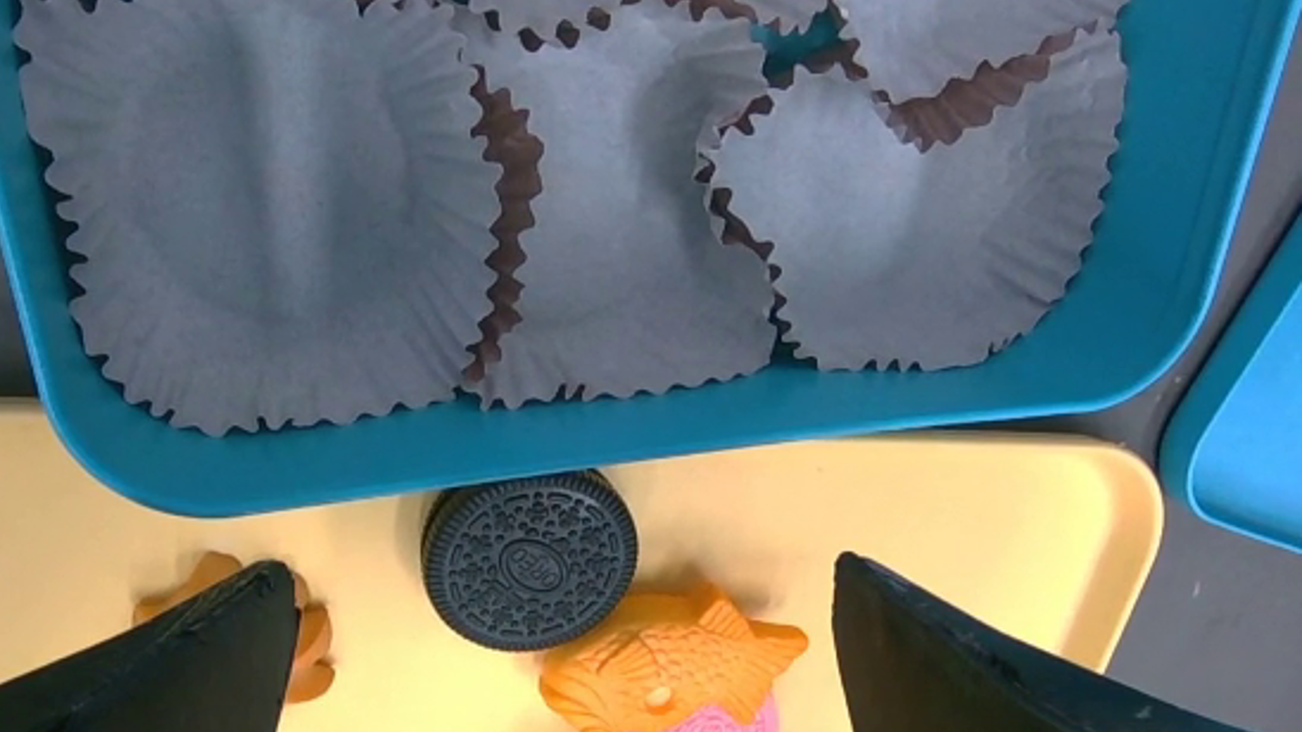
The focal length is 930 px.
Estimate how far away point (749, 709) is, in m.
0.228
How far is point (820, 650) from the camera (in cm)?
24.5
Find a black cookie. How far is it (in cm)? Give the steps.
Position in the image: (528, 559)
Edges: (423, 578), (637, 550)
Span in the image = √((637 − 423)² + (578 − 550)²) = 216 px
True span ≈ 4.6 cm
Depth = focal length × true span / span in the image = 930 × 4.6 / 216 = 19.8 cm
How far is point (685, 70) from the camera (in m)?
0.157
